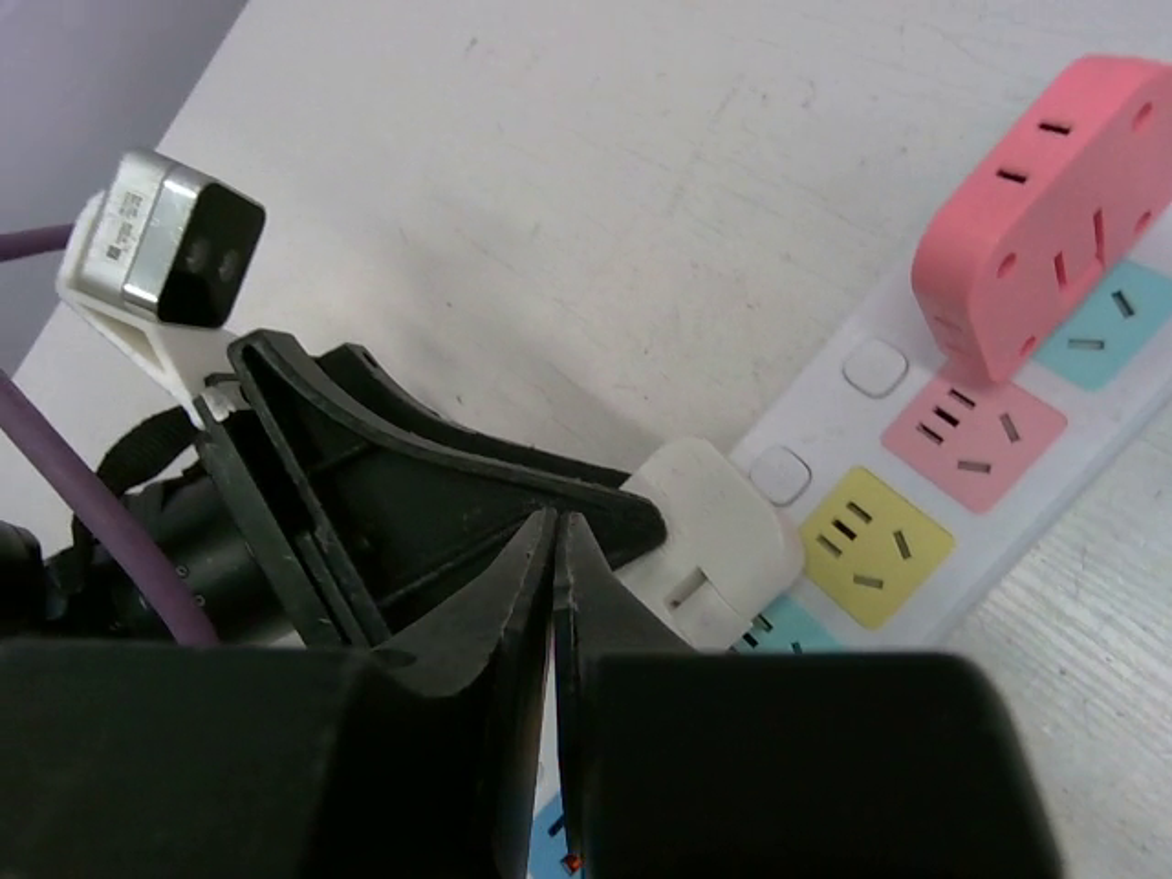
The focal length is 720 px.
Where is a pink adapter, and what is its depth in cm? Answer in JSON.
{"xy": [1075, 182], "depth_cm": 17.3}
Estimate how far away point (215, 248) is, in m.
0.208
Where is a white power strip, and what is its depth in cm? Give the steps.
Location: (905, 548)
Endpoints: (843, 324), (1053, 521)
Apparent size = sqrt((1053 - 843)**2 + (521 - 324)**2) = 288 px
Physical size ~ 8.8 cm
Depth = focal length * physical size / apparent size = 720 * 8.8 / 288 = 22.0 cm
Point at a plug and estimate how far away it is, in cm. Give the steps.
Location: (729, 557)
Endpoints: (630, 479), (765, 606)
Apparent size = sqrt((765 - 630)**2 + (606 - 479)**2) = 185 px
Physical size ~ 5.5 cm
Depth = focal length * physical size / apparent size = 720 * 5.5 / 185 = 21.4 cm
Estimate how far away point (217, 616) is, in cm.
19.9
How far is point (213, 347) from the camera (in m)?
0.206
